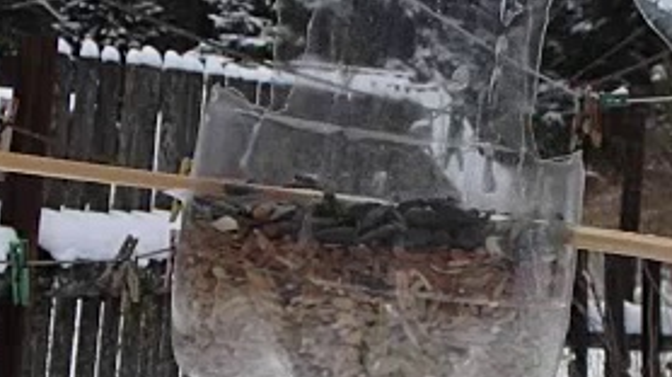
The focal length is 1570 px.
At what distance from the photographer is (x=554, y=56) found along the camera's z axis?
978cm

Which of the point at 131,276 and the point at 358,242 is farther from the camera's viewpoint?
the point at 131,276

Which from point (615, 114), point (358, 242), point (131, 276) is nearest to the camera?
point (358, 242)

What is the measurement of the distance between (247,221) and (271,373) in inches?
7.6

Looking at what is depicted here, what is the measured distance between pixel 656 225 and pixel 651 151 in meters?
2.60

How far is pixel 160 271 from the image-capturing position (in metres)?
4.25

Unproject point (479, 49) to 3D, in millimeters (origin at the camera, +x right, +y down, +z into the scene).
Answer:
(168, -162, 1836)

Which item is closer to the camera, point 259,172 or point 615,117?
point 259,172

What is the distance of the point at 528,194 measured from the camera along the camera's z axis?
173 cm

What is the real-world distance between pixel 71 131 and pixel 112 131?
159 mm

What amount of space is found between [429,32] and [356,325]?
387mm

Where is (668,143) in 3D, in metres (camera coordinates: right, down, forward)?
(1.82, -0.25, 8.55)

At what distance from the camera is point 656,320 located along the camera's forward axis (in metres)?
4.87

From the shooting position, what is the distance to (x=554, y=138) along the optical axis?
8117mm

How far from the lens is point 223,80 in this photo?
14.7ft

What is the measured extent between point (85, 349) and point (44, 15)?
30.4 ft

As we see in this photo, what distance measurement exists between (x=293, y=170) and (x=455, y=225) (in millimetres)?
192

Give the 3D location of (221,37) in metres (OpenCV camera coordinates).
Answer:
(-0.47, -0.61, 6.47)

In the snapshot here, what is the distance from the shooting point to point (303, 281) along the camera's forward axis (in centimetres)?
166

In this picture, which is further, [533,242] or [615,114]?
[615,114]

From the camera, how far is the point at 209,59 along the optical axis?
15.2ft

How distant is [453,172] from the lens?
1727mm

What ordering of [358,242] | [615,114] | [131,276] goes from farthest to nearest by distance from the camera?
[615,114]
[131,276]
[358,242]
